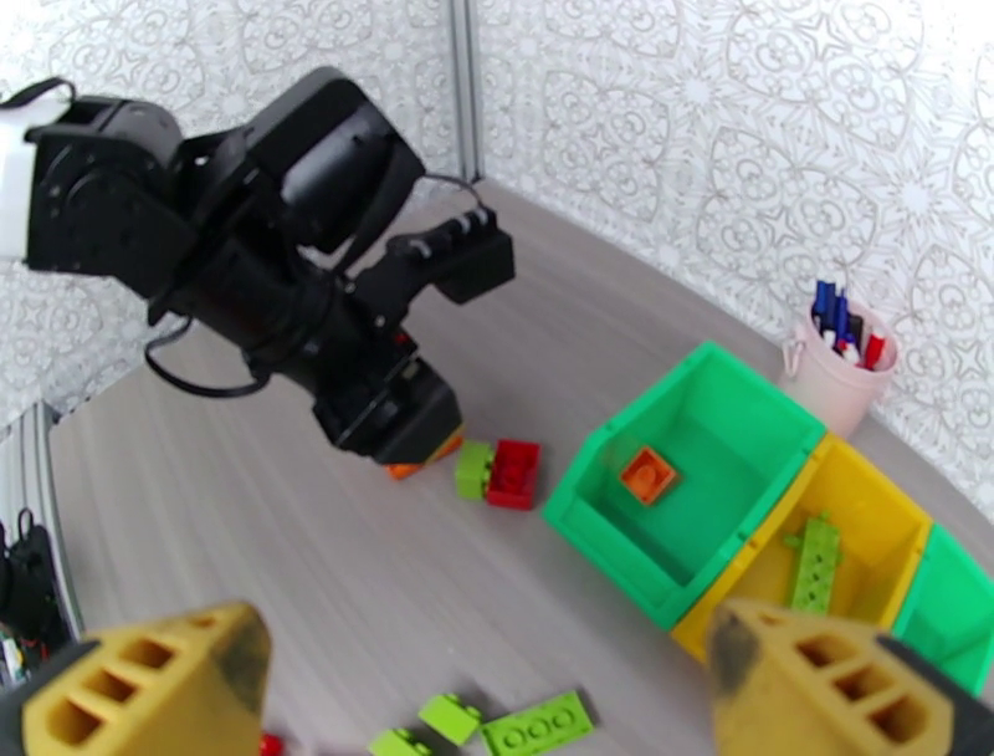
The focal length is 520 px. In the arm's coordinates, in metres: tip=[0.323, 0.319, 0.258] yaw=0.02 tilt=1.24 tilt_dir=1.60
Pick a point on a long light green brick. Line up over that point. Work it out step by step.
Long light green brick: pixel (813, 558)
Spot straight below the gripper: (517, 732)
Gap right in the image ≈ 0.221 m
Gap up in the image ≈ 0.091 m
Image right, in the arm's axes = (cos(yaw), sin(yaw)) = (cos(0.02), sin(0.02)) = (1.000, 0.020)
Image up, in the arm's axes = (-sin(yaw), cos(yaw)) = (-0.020, 1.000)
Move = gap right × image right + gap up × image up = 0.221 × (1.000, 0.020) + 0.091 × (-0.020, 1.000) = (0.219, 0.095) m
Goal = tip + move = (0.323, 0.319) + (0.219, 0.095) = (0.542, 0.414) m
Length of the move = √(0.219² + 0.095²) = 0.239 m
Already lined up (within 0.02 m)? 0.239 ≥ 0.02, so no
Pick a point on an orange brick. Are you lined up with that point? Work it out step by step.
Orange brick: pixel (649, 474)
Spot straight below the gripper: (517, 732)
Gap right in the image ≈ 0.104 m
Gap up in the image ≈ 0.181 m
Image right, in the arm's axes = (cos(yaw), sin(yaw)) = (cos(0.02), sin(0.02)) = (1.000, 0.020)
Image up, in the arm's axes = (-sin(yaw), cos(yaw)) = (-0.020, 1.000)
Move = gap right × image right + gap up × image up = 0.104 × (1.000, 0.020) + 0.181 × (-0.020, 1.000) = (0.100, 0.183) m
Goal = tip + move = (0.323, 0.319) + (0.100, 0.183) = (0.423, 0.502) m
Length of the move = √(0.100² + 0.183²) = 0.209 m
Lined up (within 0.02 m)? 0.209 ≥ 0.02, so no
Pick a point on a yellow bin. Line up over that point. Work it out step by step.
Yellow bin: pixel (870, 486)
Spot straight below the gripper: (517, 732)
Gap right in the image ≈ 0.263 m
Gap up in the image ≈ 0.118 m
Image right, in the arm's axes = (cos(yaw), sin(yaw)) = (cos(0.02), sin(0.02)) = (1.000, 0.020)
Image up, in the arm's axes = (-sin(yaw), cos(yaw)) = (-0.020, 1.000)
Move = gap right × image right + gap up × image up = 0.263 × (1.000, 0.020) + 0.118 × (-0.020, 1.000) = (0.261, 0.123) m
Goal = tip + move = (0.323, 0.319) + (0.261, 0.123) = (0.584, 0.442) m
Length of the move = √(0.261² + 0.123²) = 0.289 m
Already lined up (within 0.02 m)? 0.289 ≥ 0.02, so no
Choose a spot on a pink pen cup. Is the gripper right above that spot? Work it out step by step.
Pink pen cup: pixel (838, 361)
Spot straight below the gripper: (517, 732)
Gap right in the image ≈ 0.245 m
Gap up in the image ≈ 0.200 m
Image right, in the arm's axes = (cos(yaw), sin(yaw)) = (cos(0.02), sin(0.02)) = (1.000, 0.020)
Image up, in the arm's axes = (-sin(yaw), cos(yaw)) = (-0.020, 1.000)
Move = gap right × image right + gap up × image up = 0.245 × (1.000, 0.020) + 0.200 × (-0.020, 1.000) = (0.241, 0.205) m
Goal = tip + move = (0.323, 0.319) + (0.241, 0.205) = (0.564, 0.524) m
Length of the move = √(0.241² + 0.205²) = 0.316 m
Lined up (within 0.02 m)? 0.316 ≥ 0.02, so no
